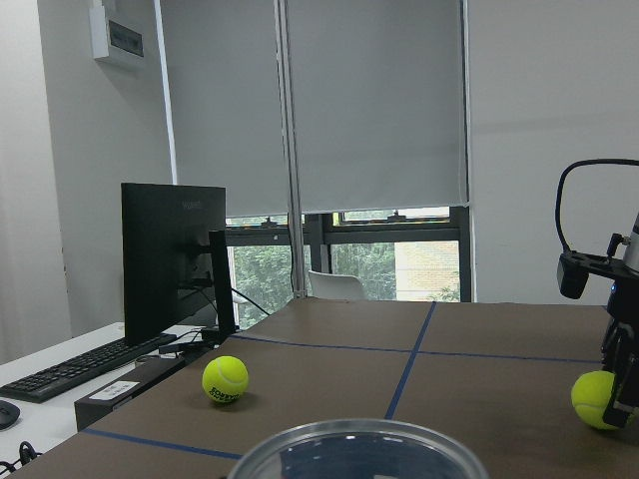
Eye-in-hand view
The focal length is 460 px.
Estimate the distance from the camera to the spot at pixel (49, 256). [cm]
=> 209 centimetres
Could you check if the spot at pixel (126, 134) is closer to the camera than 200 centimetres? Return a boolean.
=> false
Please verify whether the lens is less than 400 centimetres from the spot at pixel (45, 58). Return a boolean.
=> true
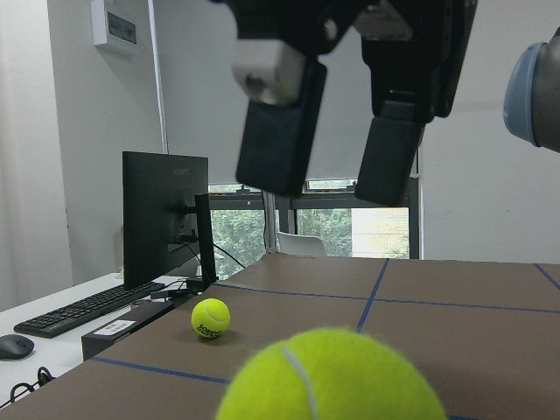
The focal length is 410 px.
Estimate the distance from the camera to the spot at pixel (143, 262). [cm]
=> 98 centimetres
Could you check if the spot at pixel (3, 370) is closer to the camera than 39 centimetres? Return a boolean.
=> false
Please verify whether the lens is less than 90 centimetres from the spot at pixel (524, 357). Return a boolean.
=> true
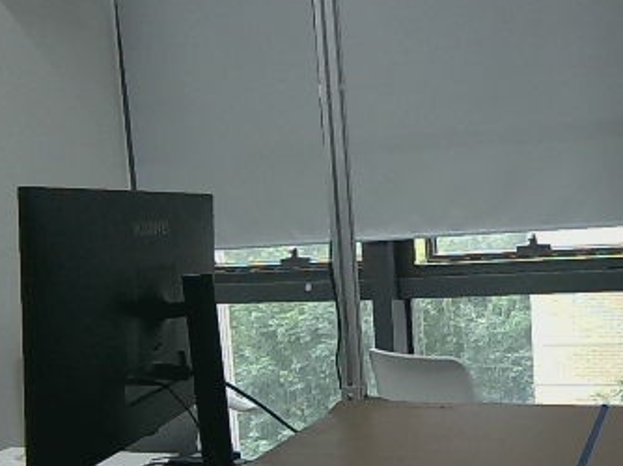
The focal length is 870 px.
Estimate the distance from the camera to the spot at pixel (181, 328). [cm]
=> 123 centimetres
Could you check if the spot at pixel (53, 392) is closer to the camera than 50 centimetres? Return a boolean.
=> false
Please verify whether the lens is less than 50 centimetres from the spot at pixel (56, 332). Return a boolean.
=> false
